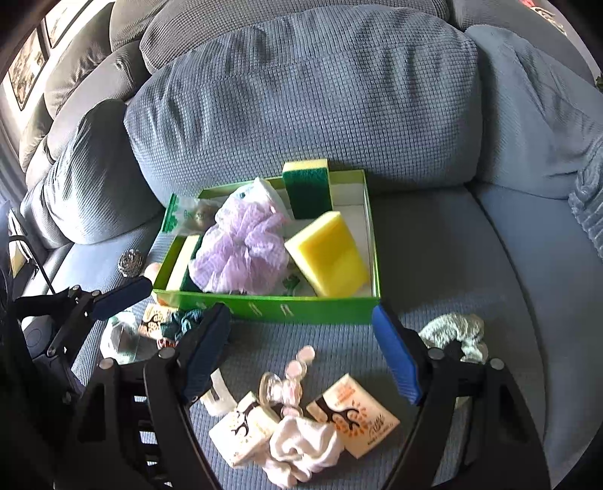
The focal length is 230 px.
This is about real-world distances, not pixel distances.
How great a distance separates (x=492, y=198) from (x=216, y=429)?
578mm

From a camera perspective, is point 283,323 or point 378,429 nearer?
point 378,429

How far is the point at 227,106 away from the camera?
284mm

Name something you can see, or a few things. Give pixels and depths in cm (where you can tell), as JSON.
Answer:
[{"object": "white cloth", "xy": [302, 452]}, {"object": "metal ball", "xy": [131, 262], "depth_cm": 37.2}, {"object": "pale green scrunchie", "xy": [456, 332], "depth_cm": 19.2}, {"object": "green box", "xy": [271, 307], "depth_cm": 22.9}, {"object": "yellow sponge", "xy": [328, 256], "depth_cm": 23.4}, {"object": "upright green-faced sponge", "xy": [307, 187], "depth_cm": 31.9}]

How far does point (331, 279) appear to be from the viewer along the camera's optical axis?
23.9cm

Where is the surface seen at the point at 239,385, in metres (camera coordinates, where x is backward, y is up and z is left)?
(-0.222, -0.155, 0.073)

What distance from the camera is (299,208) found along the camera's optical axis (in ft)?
1.16

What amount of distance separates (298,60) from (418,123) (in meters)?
0.19

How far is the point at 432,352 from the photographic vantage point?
0.07 m

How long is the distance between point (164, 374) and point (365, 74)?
1.153 ft

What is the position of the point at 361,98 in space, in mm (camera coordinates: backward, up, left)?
(-255, 196, -77)

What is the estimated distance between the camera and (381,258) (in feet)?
0.98

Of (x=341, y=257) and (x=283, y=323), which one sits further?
(x=283, y=323)

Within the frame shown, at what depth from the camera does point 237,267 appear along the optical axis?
0.23 m

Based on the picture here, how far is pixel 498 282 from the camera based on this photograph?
24.1 cm

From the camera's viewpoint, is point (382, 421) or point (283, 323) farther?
point (283, 323)

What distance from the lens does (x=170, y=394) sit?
0.05 meters

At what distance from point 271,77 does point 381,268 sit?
0.31m
